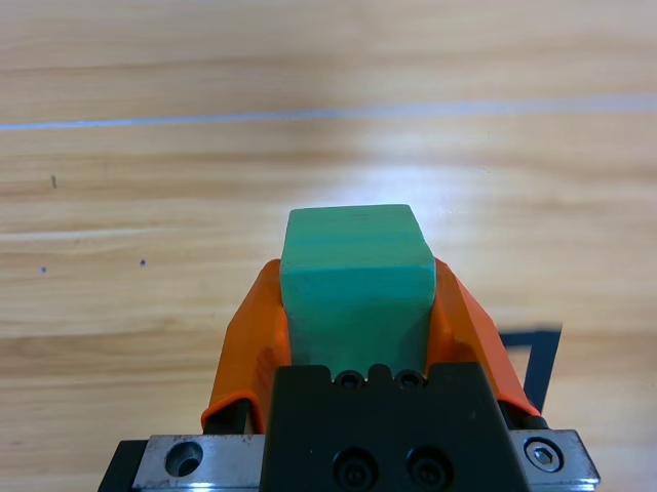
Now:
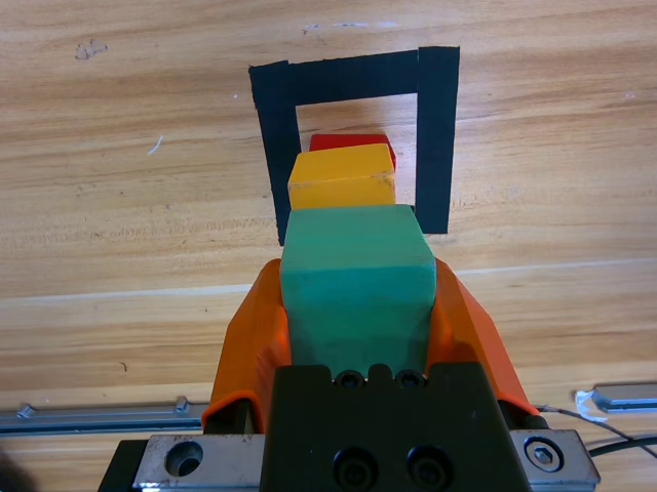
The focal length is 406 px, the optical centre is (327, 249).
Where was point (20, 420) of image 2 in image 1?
out of view
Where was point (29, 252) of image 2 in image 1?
hidden
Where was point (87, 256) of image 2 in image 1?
hidden
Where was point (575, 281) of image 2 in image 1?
[628, 461]
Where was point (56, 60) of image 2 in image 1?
hidden
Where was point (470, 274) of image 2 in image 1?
hidden
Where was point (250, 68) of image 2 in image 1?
hidden
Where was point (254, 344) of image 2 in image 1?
on the gripper
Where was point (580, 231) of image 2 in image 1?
[633, 429]
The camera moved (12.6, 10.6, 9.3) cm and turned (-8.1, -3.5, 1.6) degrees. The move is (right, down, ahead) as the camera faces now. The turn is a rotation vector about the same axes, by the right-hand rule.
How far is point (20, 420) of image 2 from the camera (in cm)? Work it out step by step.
In image 1: out of view, so can't triangulate
Depth by eye ≈ 32.8 cm
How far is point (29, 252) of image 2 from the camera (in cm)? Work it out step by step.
In image 1: hidden, so can't triangulate
Depth by eye ≈ 25.7 cm
